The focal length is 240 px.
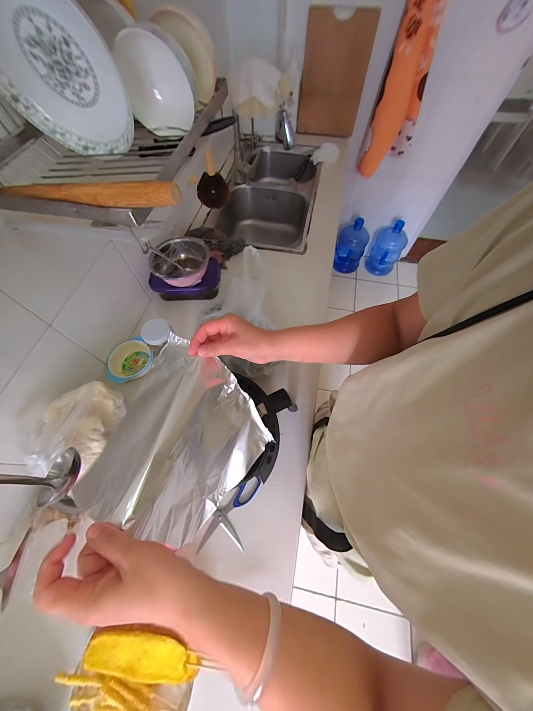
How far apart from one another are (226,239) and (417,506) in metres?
0.85

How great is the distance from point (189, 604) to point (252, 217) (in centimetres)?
125.7

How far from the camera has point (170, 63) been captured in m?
0.33

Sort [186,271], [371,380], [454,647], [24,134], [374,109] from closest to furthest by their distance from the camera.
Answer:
[454,647] < [371,380] < [24,134] < [186,271] < [374,109]

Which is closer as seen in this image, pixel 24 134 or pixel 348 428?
pixel 348 428

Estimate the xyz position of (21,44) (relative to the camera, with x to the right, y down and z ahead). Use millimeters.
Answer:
(-316, -400, 315)

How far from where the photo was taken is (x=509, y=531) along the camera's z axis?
0.14 metres

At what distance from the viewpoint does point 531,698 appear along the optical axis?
0.12 meters

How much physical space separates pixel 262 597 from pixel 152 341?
0.53 meters

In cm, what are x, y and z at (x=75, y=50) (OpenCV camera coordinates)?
(-24.2, -38.6, 31.0)

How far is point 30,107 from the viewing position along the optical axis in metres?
0.37

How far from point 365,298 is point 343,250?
35.9cm

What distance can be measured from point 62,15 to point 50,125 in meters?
0.15

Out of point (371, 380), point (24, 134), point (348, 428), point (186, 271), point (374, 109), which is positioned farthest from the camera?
point (374, 109)

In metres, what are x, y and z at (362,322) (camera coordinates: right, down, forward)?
(0.141, -0.048, 0.361)

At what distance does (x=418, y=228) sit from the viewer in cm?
154.5

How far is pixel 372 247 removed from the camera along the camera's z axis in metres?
1.68

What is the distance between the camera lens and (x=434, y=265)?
0.898ft

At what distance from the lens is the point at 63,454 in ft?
1.39

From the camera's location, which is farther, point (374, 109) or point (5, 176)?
point (374, 109)

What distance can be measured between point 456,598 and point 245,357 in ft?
0.94

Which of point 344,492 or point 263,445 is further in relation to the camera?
point 263,445

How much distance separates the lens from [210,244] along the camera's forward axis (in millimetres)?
836
